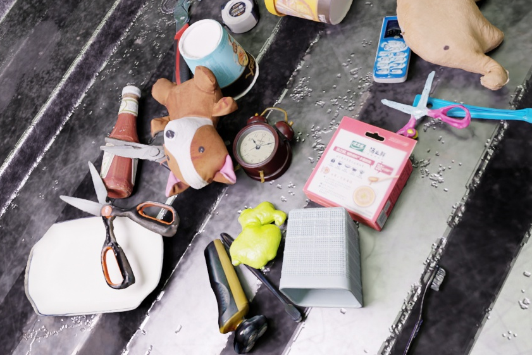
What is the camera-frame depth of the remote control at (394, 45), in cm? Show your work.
Edge pixels: (396, 15), (386, 83)
Physical span parallel to the image plane ≈ 10.4 cm
Span in pixels = sqrt((396 - 386)^2 + (83 - 15)^2) = 69 px
Focal length ≈ 580 px
Depth = focal length * physical span / span in pixels = 580 * 10.4 / 69 = 87.4 cm
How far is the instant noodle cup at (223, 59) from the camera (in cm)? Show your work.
Edge pixels: (186, 27), (248, 92)
Physical span parallel to the image plane ≈ 15.0 cm
Span in pixels = sqrt((248 - 186)^2 + (92 - 27)^2) = 90 px
Depth = focal length * physical span / span in pixels = 580 * 15.0 / 90 = 96.7 cm
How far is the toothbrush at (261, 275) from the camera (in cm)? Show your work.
Edge pixels: (221, 233), (301, 320)
Physical span parallel to the image plane ≈ 16.9 cm
Span in pixels = sqrt((301 - 221)^2 + (320 - 233)^2) = 118 px
Depth = focal length * physical span / span in pixels = 580 * 16.9 / 118 = 83.1 cm
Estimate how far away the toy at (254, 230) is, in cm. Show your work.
Edge pixels: (267, 201), (249, 265)
Physical span parallel to the image plane ≈ 9.7 cm
Span in pixels = sqrt((267 - 249)^2 + (265 - 201)^2) = 66 px
Depth = focal length * physical span / span in pixels = 580 * 9.7 / 66 = 85.2 cm
